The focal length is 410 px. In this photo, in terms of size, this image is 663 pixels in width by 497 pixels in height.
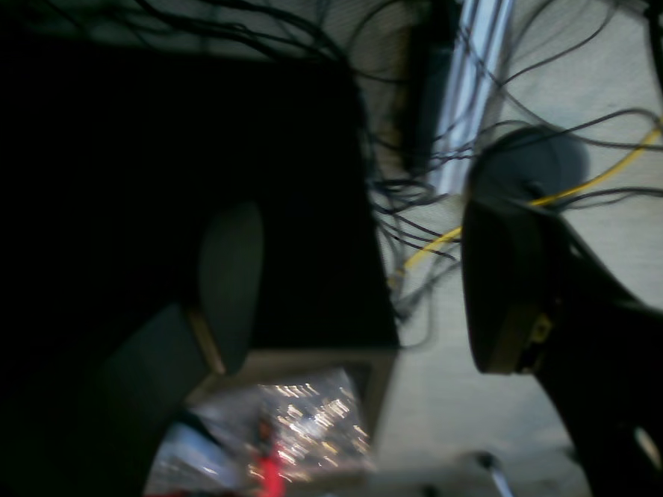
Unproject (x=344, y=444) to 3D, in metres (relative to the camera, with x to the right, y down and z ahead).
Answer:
(0.009, 0.131, 0.270)

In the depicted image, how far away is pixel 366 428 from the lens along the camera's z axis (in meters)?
0.264

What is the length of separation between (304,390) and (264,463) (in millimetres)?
81

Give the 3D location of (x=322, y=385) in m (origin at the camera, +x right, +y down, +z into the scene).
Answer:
(-0.005, 0.080, 0.238)

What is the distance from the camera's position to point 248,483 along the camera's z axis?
29.5cm

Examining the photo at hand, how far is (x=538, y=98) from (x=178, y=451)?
567 millimetres

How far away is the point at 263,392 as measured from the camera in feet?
0.789

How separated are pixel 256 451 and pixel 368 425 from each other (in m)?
0.076

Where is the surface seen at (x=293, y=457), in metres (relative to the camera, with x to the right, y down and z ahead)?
(-0.025, 0.141, 0.276)

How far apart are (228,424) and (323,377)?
2.88 inches

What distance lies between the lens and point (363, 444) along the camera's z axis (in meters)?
0.275

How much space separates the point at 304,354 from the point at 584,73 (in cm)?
53.1

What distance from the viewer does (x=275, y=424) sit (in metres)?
0.257

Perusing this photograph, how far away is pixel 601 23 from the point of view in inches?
18.26

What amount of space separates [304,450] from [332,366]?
0.083 metres

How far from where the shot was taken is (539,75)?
50.7 cm

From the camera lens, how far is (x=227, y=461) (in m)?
0.279

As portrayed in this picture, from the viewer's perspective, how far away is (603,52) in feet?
1.591
